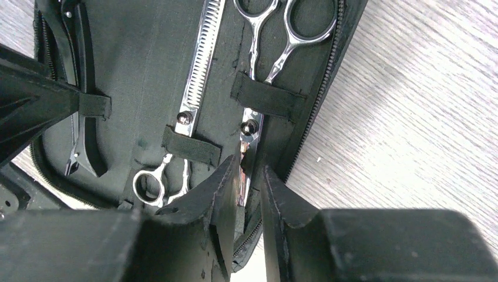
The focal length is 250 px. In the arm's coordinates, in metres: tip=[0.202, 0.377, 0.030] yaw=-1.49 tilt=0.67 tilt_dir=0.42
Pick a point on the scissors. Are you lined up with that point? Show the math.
Scissors: pixel (251, 126)
Where the gripper would land, going straight down: (245, 169)
Error right in the image ~ 0.004 m
Error up in the image ~ 0.026 m
Image right, in the arm's axes = (cos(yaw), sin(yaw)) = (cos(-1.49), sin(-1.49)) = (0.081, -0.997)
Image up, in the arm's axes = (-sin(yaw), cos(yaw)) = (0.997, 0.081)
Move = error right * image right + error up * image up = 0.004 * (0.081, -0.997) + 0.026 * (0.997, 0.081) = (0.026, -0.002) m
Target = tip + move = (0.202, 0.377) + (0.026, -0.002) = (0.228, 0.375) m
Distance to move = sqrt(0.026**2 + (-0.002)**2) = 0.026 m
Lined up (within 0.02 m)? 0.026 >= 0.02, so no
